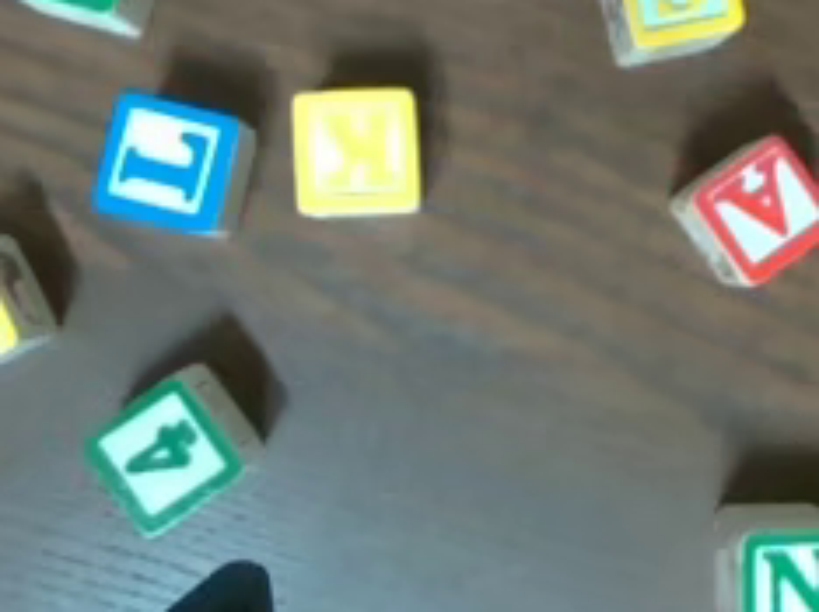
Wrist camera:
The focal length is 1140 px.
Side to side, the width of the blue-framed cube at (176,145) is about 3.4 cm.
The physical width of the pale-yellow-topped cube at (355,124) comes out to 3.0 cm.
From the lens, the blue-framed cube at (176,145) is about 27.9 cm away.
